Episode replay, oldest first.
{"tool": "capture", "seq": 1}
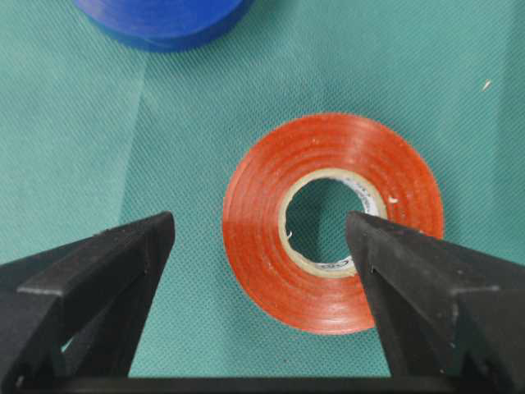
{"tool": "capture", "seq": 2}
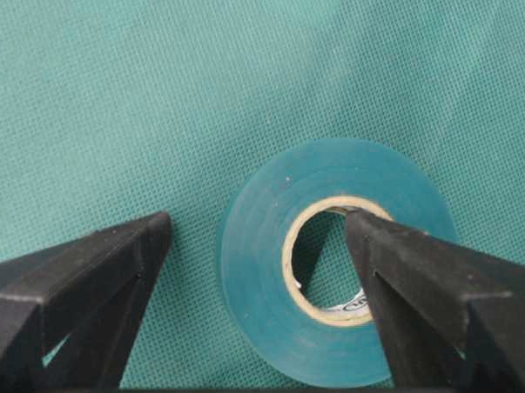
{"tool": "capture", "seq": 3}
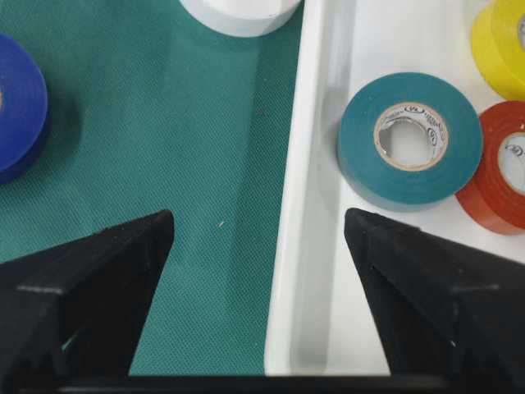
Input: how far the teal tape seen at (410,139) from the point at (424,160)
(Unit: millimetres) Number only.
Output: 13
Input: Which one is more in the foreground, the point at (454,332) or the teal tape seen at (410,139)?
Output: point at (454,332)
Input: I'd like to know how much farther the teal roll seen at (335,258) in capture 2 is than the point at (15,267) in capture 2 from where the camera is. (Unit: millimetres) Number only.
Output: 72
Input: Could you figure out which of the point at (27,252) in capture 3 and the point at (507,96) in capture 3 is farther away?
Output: point at (507,96) in capture 3
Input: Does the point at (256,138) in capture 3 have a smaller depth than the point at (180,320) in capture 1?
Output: no
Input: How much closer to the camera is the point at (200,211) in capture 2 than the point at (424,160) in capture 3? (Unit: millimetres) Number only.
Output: 107
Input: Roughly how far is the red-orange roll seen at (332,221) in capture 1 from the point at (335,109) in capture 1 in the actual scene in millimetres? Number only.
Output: 41
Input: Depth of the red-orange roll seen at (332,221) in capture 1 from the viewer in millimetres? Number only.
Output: 196
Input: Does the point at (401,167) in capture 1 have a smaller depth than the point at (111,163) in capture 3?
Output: yes
